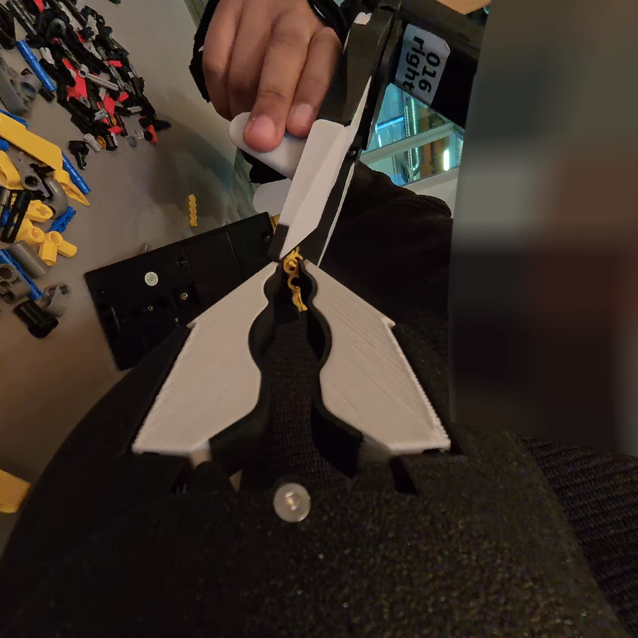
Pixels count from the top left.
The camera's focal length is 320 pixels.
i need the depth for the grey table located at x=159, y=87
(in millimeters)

About 304 millimeters from the camera.

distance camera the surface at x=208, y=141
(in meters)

0.410 meters.

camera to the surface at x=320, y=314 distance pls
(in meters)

0.102 meters or so.

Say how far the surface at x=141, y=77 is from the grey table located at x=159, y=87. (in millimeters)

The distance is about 47 millimeters.

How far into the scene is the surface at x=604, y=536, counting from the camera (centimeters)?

Roughly 20.4 centimeters.

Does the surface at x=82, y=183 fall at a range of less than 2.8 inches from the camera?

no

